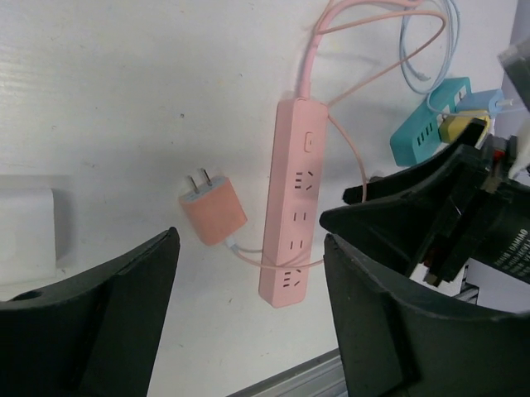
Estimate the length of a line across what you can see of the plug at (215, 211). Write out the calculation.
Real size ≈ 5.0 cm
Endpoints: (200, 184), (229, 236)
Size in pixels = √((229 - 200)² + (236 - 184)²) = 60 px
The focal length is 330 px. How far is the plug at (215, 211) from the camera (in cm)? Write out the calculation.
Distance = focal length · real size / size in pixels = 330 · 5.0 / 60 = 27.5 cm
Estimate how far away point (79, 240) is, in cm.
22.8
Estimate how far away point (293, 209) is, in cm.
30.4
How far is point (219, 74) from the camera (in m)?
0.266
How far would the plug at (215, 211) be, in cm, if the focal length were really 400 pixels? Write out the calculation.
Distance = focal length · real size / size in pixels = 400 · 5.0 / 60 = 33.3 cm
